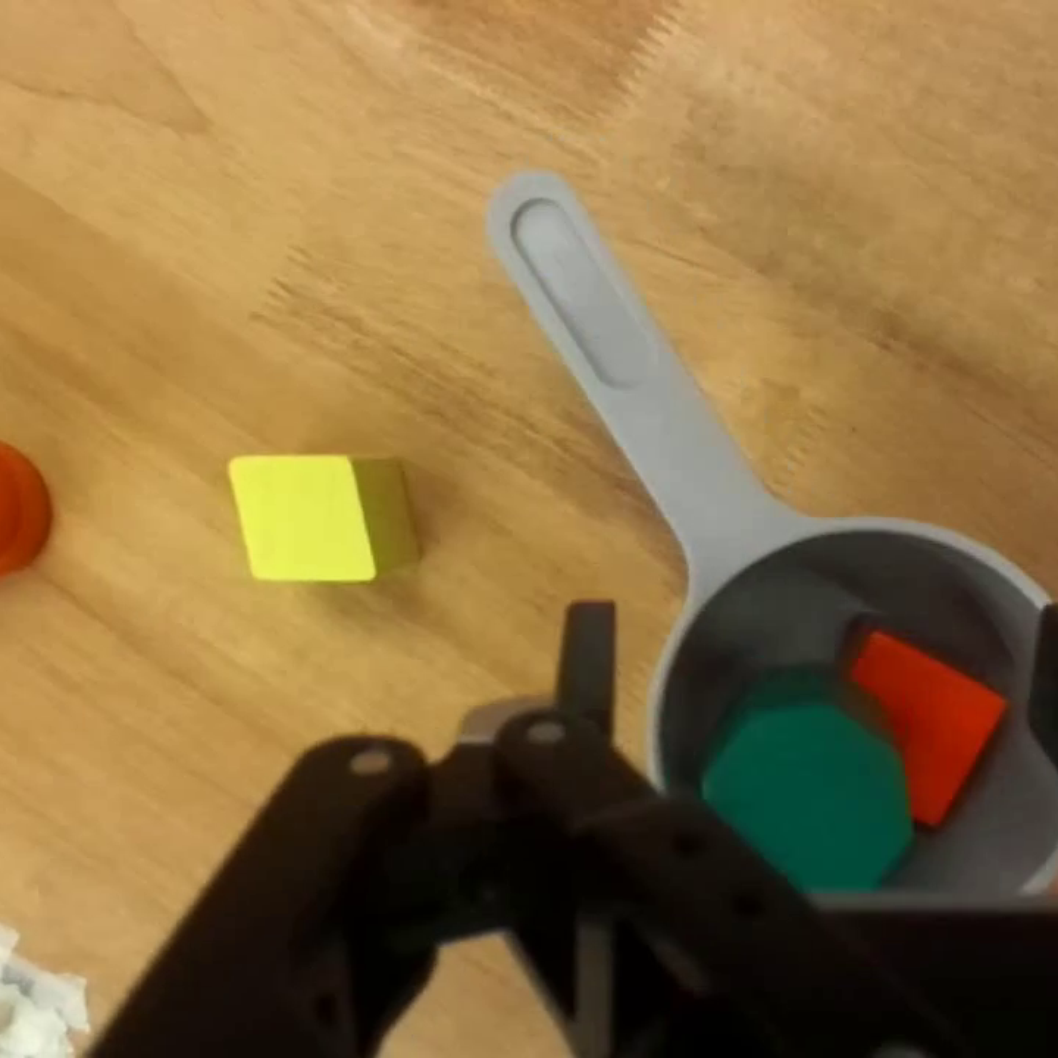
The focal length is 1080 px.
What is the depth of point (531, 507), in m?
0.268
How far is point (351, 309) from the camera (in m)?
0.268
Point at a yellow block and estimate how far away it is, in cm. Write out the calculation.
Position in the image: (325, 523)
Opposite edges: (240, 518), (409, 518)
Size in pixels = 409 − 240 = 169 px
Physical size ≈ 3.8 cm
Depth = focal length × physical size / size in pixels = 1080 × 3.8 / 169 = 24.3 cm
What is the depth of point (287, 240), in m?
0.268
